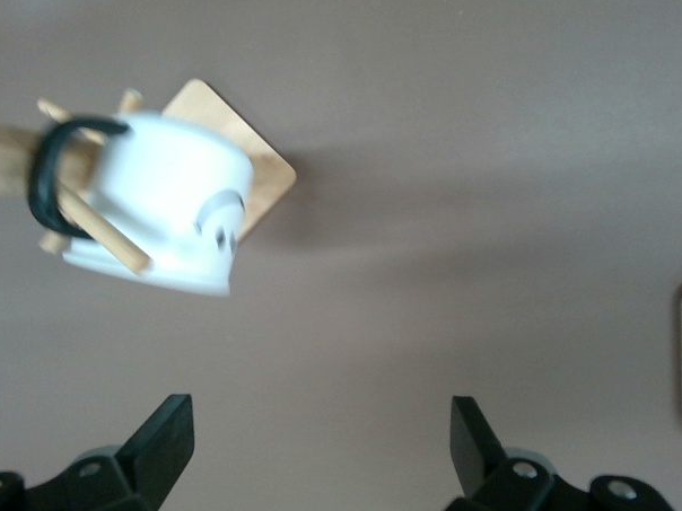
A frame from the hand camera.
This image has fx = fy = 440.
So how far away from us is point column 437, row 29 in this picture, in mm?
Around 492 millimetres.

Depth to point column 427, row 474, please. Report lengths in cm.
Somewhere near 57 centimetres.

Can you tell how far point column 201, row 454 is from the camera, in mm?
I'd estimate 571 millimetres.

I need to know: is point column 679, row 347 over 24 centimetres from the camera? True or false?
true

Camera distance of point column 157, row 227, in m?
Estimated at 0.23 metres.

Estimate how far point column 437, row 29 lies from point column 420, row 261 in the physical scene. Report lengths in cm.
About 27 centimetres apart.

